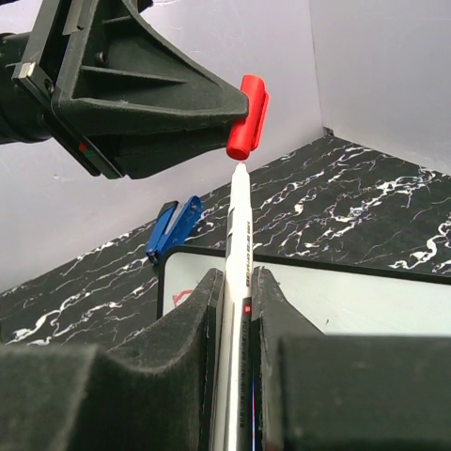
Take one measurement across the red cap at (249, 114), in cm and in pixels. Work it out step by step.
Physical size ≈ 4.1 cm
Endpoints: (238, 160), (258, 77)
Size in pixels = √((258 - 238)² + (160 - 77)²) = 85 px
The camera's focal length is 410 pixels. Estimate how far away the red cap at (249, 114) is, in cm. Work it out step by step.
Depth = focal length × physical size / size in pixels = 410 × 4.1 / 85 = 19.8 cm
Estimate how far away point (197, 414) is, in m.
0.08
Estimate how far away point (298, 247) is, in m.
0.60
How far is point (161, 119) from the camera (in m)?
0.18
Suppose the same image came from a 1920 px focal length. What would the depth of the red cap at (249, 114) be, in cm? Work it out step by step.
Depth = focal length × physical size / size in pixels = 1920 × 4.1 / 85 = 92.6 cm
